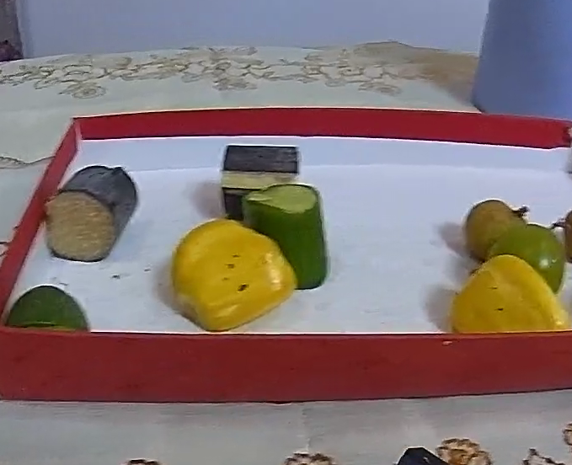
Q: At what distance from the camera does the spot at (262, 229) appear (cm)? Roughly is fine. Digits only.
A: 25
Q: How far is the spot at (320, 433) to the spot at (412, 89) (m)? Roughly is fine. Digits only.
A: 0.38
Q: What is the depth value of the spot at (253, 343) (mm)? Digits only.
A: 189
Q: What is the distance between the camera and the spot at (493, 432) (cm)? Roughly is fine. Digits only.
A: 20
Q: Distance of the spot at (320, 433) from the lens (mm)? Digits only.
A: 199
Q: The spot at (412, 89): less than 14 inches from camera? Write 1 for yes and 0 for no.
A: 0
